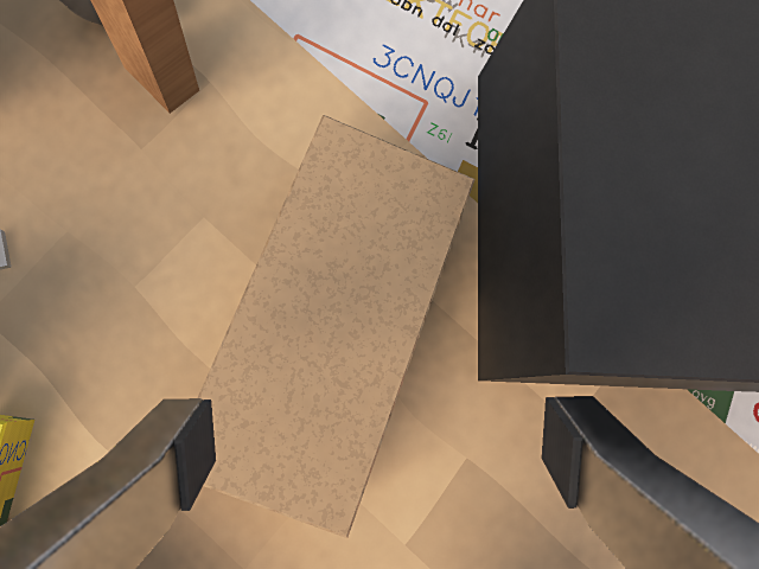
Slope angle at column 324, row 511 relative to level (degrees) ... 0
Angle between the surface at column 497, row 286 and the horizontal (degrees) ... 90
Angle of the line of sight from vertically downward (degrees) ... 14
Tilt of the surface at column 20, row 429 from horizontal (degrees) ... 90
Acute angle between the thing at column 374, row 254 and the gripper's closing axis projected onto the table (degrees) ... 69
